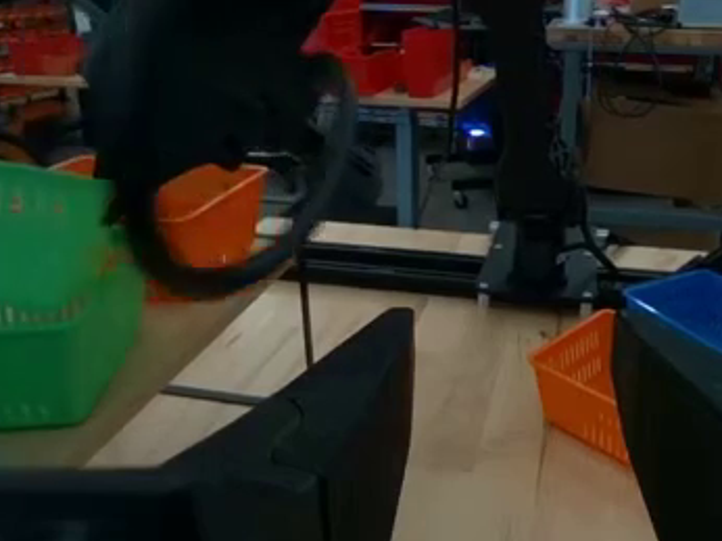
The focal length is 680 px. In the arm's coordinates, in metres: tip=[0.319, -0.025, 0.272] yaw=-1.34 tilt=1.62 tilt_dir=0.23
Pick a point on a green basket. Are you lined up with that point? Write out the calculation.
Green basket: pixel (34, 358)
Spot straight below the gripper: below the image
Offset right in the image ~ -0.184 m
Offset up in the image ~ 0.148 m
Image right, in the arm's axes = (cos(yaw), sin(yaw)) = (cos(-1.34), sin(-1.34)) = (0.229, -0.973)
Image up, in the arm's axes = (-sin(yaw), cos(yaw)) = (0.973, 0.229)
Move = offset right * image right + offset up * image up = -0.184 * (0.229, -0.973) + 0.148 * (0.973, 0.229) = (0.102, 0.213) m
Goal = tip + move = (0.319, -0.025) + (0.102, 0.213) = (0.421, 0.188) m
Length of the move = sqrt(0.102**2 + 0.213**2) = 0.236 m
Lined up (within 0.02 m)? 0.236 >= 0.02, so no
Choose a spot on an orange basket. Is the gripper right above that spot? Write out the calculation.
Orange basket: pixel (193, 218)
Spot straight below the gripper: below the image
Offset right in the image ~ -0.168 m
Offset up in the image ~ 0.283 m
Image right, in the arm's axes = (cos(yaw), sin(yaw)) = (cos(-1.34), sin(-1.34)) = (0.229, -0.973)
Image up, in the arm's axes = (-sin(yaw), cos(yaw)) = (0.973, 0.229)
Move = offset right * image right + offset up * image up = -0.168 * (0.229, -0.973) + 0.283 * (0.973, 0.229) = (0.237, 0.228) m
Goal = tip + move = (0.319, -0.025) + (0.237, 0.228) = (0.556, 0.203) m
Length of the move = sqrt(0.237**2 + 0.228**2) = 0.329 m
Lined up (within 0.02 m)? 0.329 >= 0.02, so no
